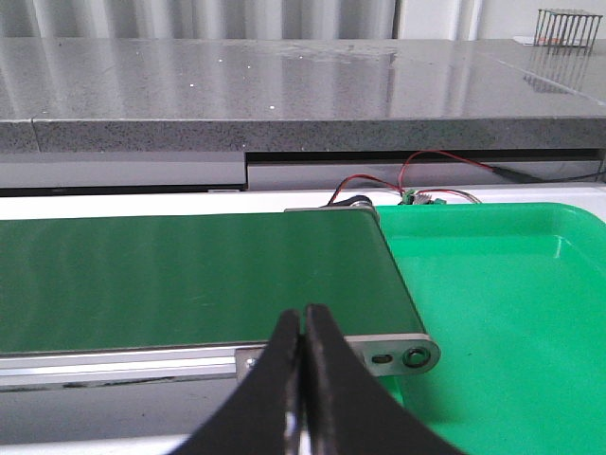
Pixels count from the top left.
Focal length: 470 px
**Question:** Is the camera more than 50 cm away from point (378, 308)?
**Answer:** Nope

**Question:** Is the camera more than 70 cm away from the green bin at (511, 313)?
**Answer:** Nope

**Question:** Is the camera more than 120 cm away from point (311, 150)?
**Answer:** Nope

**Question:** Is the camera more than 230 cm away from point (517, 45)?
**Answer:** Nope

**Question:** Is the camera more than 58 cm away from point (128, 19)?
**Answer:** Yep

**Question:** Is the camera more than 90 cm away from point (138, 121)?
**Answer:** Nope

